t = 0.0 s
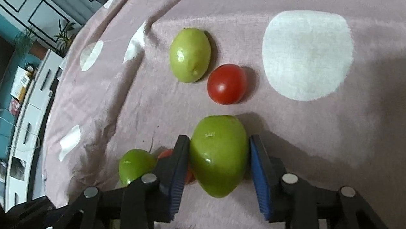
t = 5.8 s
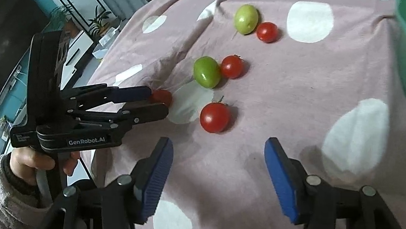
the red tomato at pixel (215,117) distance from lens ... 7 in.
